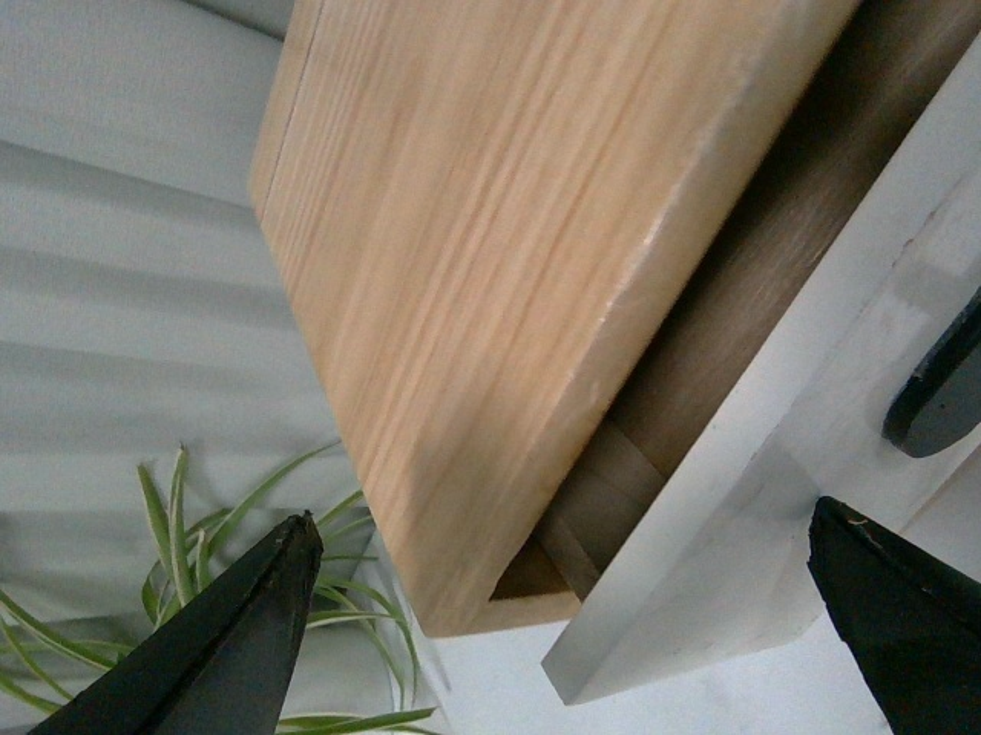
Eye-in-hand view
Q1. Which is nearer to bumping into the top border of the picture: the black bar handle near x=938, y=391 or the spider plant near x=201, y=536?
A1. the black bar handle

Q2. Which side of the spider plant near x=201, y=536 would I tap, right or left as seen in the image, to move it farther from the black bar handle near x=938, y=391?
A2. right

Q3. Is the left half of the image free of the part of the drawer near x=736, y=507?
A3. yes

Q4. Suppose two grippers wait at opposite side edges of the image. Which one, right or left, has the shorter reach to the spider plant near x=201, y=536?
A4. left

Q5. Would turning the camera left swing it away from or toward the black bar handle near x=938, y=391?
A5. away from

